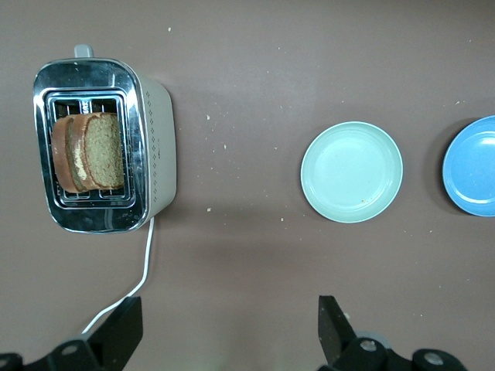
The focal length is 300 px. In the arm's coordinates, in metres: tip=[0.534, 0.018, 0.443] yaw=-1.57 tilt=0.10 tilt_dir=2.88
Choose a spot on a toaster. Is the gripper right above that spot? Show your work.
Toaster: at (81, 84)
Going straight down, the gripper lands at: (250, 177)
Error right in the picture ≈ -0.223 m
Error up in the picture ≈ 0.161 m
Picture right, in the arm's axes = (cos(yaw), sin(yaw)) = (cos(-1.57), sin(-1.57)) = (0.001, -1.000)
Picture up, in the arm's axes = (-sin(yaw), cos(yaw)) = (1.000, 0.001)
Move = error right × picture right + error up × picture up = -0.223 × (0.001, -1.000) + 0.161 × (1.000, 0.001) = (0.161, 0.223) m
Target = tip + move = (0.534, 0.018) + (0.161, 0.223) = (0.695, 0.241) m
Distance to move = √(0.161² + 0.223²) = 0.275 m
Lined up (within 0.02 m)? 0.275 ≥ 0.02, so no
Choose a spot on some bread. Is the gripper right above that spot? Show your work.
Bread: at (87, 151)
Going straight down, the gripper lands at: (250, 177)
Error right in the picture ≈ -0.202 m
Error up in the picture ≈ 0.073 m
Picture right, in the arm's axes = (cos(yaw), sin(yaw)) = (cos(-1.57), sin(-1.57)) = (0.001, -1.000)
Picture up, in the arm's axes = (-sin(yaw), cos(yaw)) = (1.000, 0.001)
Move = error right × picture right + error up × picture up = -0.202 × (0.001, -1.000) + 0.073 × (1.000, 0.001) = (0.073, 0.202) m
Target = tip + move = (0.534, 0.018) + (0.073, 0.202) = (0.607, 0.220) m
Distance to move = √(0.073² + 0.202²) = 0.215 m
Lined up (within 0.02 m)? 0.215 ≥ 0.02, so no
